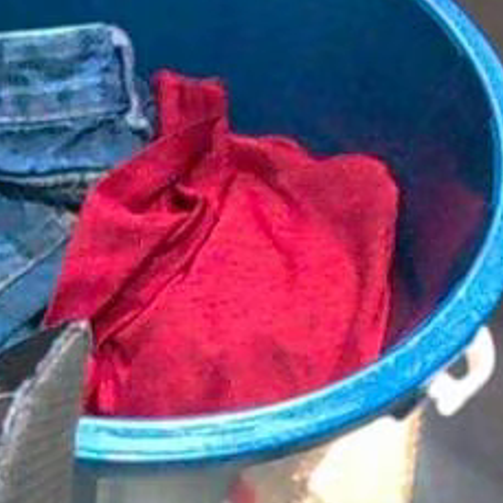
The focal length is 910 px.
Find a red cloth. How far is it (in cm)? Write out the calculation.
Pixel: (229, 260)
Edge pixels: (78, 223), (387, 319)
Size in pixels = sqrt((387 - 78)^2 + (319 - 223)^2) = 324 px
Actual size ≈ 15.6 cm
Depth = focal length * actual size / size in pixels = 910 * 15.6 / 324 = 43.8 cm
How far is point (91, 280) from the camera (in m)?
0.445
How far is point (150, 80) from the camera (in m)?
0.513
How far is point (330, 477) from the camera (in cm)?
57.9
